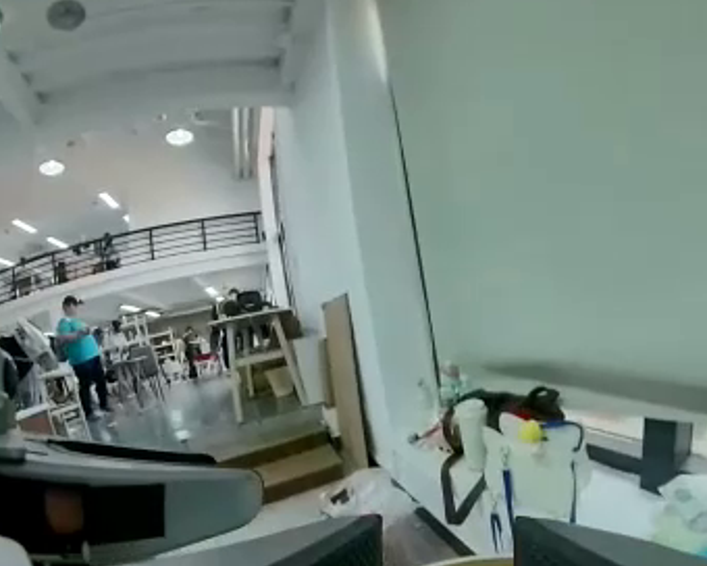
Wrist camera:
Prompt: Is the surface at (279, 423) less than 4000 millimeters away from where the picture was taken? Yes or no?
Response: Yes.

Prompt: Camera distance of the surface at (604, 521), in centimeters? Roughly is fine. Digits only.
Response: 38

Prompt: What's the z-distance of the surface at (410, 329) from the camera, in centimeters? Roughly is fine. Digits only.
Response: 129

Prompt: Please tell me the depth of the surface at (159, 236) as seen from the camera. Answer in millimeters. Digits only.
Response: 7799

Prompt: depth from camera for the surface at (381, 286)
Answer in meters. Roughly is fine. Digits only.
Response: 1.30

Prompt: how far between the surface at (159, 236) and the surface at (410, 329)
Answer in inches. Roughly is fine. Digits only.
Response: 329

